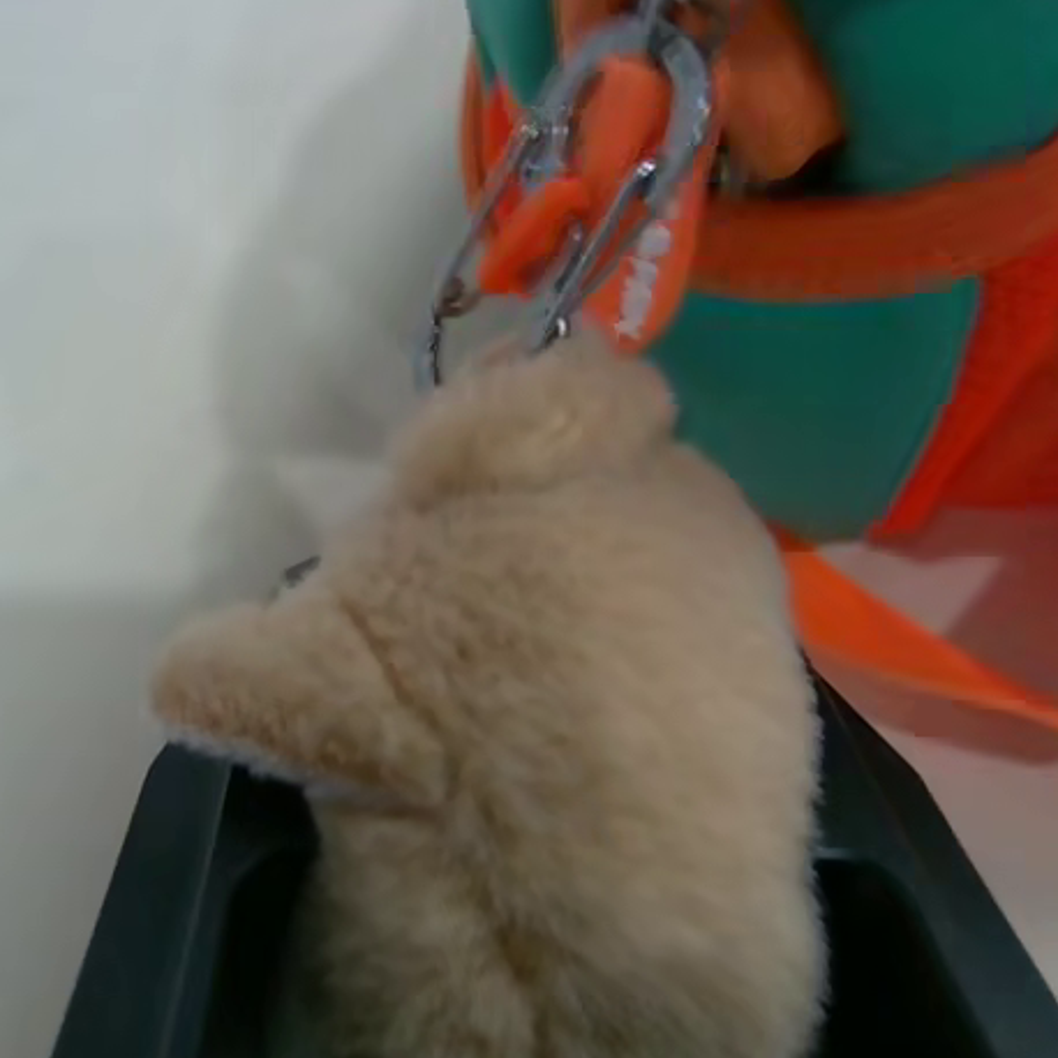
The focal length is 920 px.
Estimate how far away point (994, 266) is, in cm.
9.6
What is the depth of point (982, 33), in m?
0.07
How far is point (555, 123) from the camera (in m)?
0.08
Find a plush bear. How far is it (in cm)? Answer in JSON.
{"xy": [550, 724], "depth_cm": 5.8}
